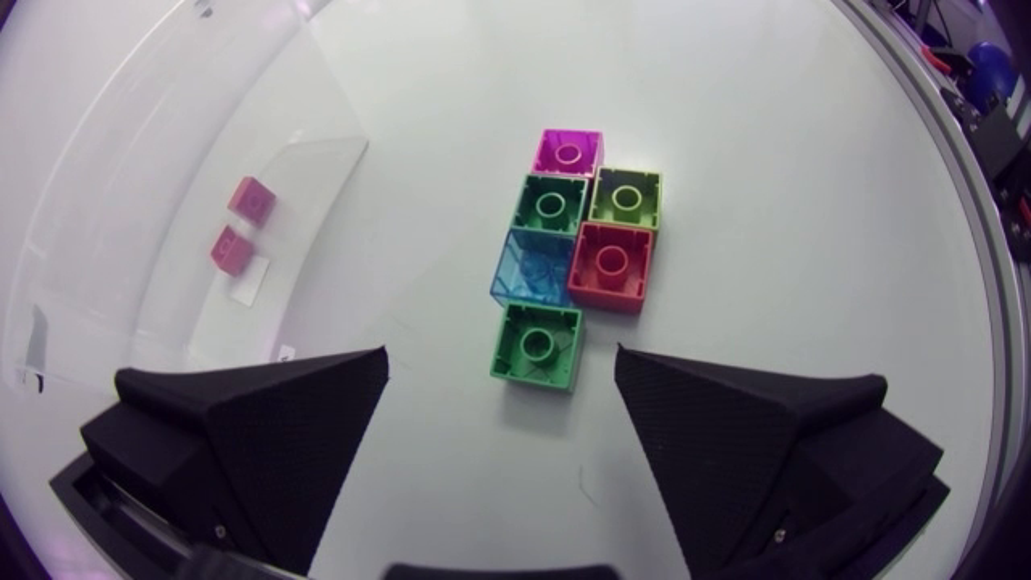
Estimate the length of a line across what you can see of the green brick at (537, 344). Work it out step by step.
Physical span: about 3.2 cm
Endpoints: (531, 384), (544, 306)
Apparent span = sqrt((544 - 531)^2 + (384 - 306)^2) = 79 px
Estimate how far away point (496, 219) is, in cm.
19.8
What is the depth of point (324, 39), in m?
0.443
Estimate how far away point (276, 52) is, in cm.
15.7
